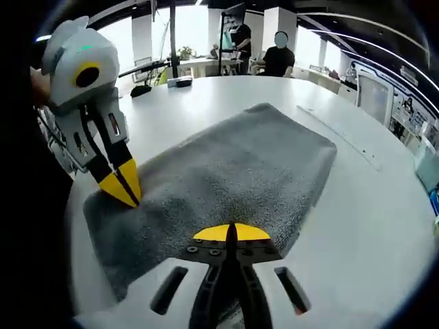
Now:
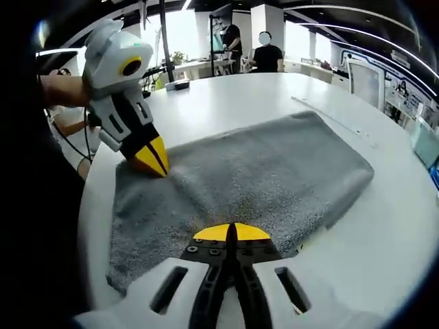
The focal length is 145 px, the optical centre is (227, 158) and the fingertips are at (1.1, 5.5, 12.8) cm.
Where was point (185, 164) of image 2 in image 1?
[175, 167]
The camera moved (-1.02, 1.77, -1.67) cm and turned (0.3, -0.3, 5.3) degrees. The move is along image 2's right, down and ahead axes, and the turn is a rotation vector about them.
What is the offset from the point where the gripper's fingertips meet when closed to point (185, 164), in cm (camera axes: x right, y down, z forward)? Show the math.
In image 1: (175, 167)
Lens distortion: small
Without the rotation = (175, 167) rotated by (-0.3, 0.3, -5.3) degrees = (177, 172)
Parallax in x = 177 - 185 = -8 px, too small to triangulate
Depth ≈ 17.7 cm
Right of the camera ≈ -5.3 cm
Down from the camera ≈ 0.8 cm
From the fingertips = (right, down, depth) - fingertips = (-5.3, 0.8, 17.7) - (1.1, 5.5, 12.8) = (-6.4, -4.7, 4.9) cm
Would closing now pinch that exact spot? no
